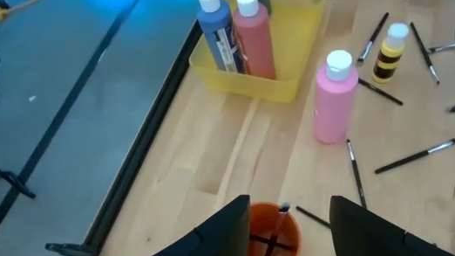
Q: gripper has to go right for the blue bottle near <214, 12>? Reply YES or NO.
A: NO
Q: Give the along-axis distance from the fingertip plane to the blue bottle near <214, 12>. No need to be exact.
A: 344 mm
